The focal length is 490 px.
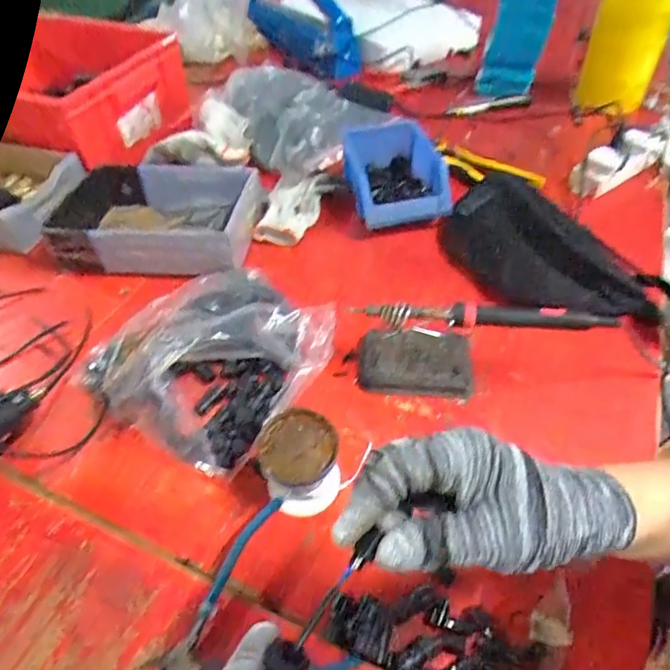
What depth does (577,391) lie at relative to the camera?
1.668 feet

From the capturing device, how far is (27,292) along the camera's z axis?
63.9 centimetres

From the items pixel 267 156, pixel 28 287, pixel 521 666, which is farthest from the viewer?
pixel 267 156

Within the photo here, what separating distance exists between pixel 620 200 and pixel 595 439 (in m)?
0.46

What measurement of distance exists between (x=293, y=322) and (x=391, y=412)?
0.14m

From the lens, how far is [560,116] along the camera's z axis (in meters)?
0.81

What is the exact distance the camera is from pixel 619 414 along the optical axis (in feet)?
1.63

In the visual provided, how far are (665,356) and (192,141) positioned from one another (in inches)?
27.93

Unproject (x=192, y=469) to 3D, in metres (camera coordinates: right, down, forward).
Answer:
(-0.133, 0.126, 0.454)

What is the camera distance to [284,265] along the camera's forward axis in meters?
0.68

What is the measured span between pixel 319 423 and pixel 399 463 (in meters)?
0.19

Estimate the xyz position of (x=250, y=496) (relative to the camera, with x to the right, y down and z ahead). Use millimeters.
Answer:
(-75, 142, 428)

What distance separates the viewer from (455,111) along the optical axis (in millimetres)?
932

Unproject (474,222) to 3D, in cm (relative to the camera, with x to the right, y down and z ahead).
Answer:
(18.7, -15.1, 65.5)

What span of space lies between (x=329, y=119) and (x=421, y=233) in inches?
12.06

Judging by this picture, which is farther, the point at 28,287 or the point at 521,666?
the point at 28,287

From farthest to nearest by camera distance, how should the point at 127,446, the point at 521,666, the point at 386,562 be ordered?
the point at 127,446 → the point at 521,666 → the point at 386,562

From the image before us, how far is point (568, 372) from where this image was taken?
1.692 feet

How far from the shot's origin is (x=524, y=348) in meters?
0.53

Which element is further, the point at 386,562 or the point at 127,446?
the point at 127,446

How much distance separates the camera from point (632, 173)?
741mm

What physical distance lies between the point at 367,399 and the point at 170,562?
23.5 cm

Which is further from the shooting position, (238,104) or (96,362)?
(238,104)
